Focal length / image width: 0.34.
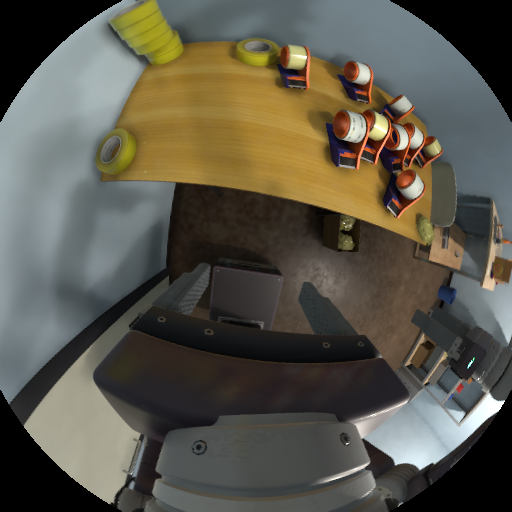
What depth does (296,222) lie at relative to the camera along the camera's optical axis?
1.14 m

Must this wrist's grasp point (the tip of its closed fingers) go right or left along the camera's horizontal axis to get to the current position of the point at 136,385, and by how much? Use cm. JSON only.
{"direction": "left", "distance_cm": 3.2}

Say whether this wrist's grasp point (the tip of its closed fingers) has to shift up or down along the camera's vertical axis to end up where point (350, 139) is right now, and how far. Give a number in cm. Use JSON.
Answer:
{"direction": "up", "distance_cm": 31.4}

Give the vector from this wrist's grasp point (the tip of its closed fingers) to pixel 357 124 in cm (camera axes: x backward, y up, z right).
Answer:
(-8.7, 33.3, 23.4)

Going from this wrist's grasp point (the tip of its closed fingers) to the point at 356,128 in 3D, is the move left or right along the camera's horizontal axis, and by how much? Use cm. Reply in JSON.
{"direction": "right", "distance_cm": 23.2}

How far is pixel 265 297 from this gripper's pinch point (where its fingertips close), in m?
0.82

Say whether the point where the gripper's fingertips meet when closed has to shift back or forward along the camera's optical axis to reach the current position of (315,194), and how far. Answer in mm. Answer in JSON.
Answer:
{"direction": "forward", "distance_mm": 224}

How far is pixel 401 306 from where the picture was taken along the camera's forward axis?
4.625 ft

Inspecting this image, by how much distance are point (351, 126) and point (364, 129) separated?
40 millimetres

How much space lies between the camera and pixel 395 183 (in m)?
0.41

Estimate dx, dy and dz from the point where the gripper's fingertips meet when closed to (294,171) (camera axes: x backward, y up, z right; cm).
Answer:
(-20.8, 24.0, 9.6)

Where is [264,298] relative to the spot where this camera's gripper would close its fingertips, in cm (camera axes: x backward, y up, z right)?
(-78.9, -21.3, 4.9)

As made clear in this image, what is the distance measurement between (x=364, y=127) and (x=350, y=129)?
43 mm

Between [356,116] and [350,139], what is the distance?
6.5 cm

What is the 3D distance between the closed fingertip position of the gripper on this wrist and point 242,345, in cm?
12.4

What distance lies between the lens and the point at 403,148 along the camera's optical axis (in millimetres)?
314

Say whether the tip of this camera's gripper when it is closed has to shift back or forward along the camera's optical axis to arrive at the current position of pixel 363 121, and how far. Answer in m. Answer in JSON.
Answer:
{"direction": "forward", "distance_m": 0.083}

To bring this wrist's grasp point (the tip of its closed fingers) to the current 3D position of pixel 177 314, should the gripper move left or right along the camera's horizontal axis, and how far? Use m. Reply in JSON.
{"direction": "left", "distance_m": 0.034}

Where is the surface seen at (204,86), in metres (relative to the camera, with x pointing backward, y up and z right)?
(-0.314, 0.489, -0.148)

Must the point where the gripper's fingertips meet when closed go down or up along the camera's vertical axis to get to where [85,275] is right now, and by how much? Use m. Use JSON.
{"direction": "down", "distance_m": 0.031}
